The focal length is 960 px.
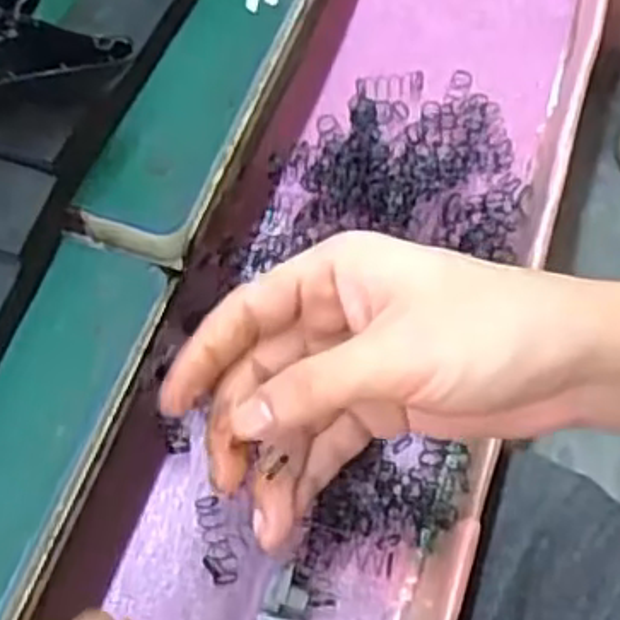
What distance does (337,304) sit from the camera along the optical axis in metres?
0.34

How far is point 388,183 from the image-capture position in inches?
20.47

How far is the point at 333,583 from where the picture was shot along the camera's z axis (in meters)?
0.43

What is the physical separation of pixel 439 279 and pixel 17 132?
0.19m

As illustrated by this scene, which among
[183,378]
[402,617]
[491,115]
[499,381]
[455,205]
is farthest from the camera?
[491,115]

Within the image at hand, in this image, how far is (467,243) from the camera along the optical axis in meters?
0.52

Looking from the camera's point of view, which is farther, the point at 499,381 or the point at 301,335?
the point at 301,335

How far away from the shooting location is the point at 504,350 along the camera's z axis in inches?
12.05

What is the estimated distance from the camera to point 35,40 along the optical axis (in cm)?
37.6

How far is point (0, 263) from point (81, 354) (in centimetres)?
4.8

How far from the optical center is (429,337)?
0.31 m

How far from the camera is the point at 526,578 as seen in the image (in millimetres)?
508

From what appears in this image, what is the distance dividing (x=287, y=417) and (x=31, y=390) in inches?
4.66

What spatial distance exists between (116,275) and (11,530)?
0.11 m

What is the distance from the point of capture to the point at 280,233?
50.5cm

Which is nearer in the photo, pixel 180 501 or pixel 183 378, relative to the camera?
pixel 183 378

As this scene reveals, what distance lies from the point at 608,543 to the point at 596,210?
935 millimetres

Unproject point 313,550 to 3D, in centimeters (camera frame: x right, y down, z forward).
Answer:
(0.1, 10.9, 42.9)

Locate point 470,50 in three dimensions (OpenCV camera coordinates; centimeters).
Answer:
(10.0, -16.2, 61.2)

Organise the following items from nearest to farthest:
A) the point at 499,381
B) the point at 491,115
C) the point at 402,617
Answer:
the point at 499,381 < the point at 402,617 < the point at 491,115

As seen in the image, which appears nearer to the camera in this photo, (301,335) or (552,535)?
(301,335)

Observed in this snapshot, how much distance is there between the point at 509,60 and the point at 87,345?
0.36 m

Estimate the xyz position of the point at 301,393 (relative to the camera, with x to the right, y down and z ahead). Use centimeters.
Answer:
(-0.3, 2.8, 31.6)
